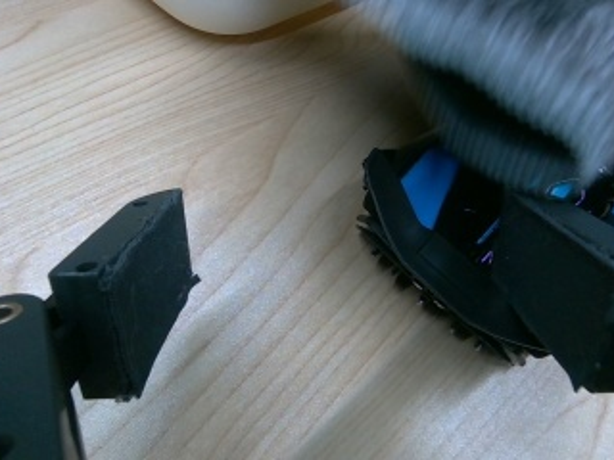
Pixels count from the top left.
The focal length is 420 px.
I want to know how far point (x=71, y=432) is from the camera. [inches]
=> 2.0 in.
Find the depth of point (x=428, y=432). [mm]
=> The camera is 104 mm from point (x=428, y=432).
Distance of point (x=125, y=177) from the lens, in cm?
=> Around 13.4 cm.
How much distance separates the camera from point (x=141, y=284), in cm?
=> Its depth is about 7.9 cm.
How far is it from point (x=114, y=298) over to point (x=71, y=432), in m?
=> ~0.022 m
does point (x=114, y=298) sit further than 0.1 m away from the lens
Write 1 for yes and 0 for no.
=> 0
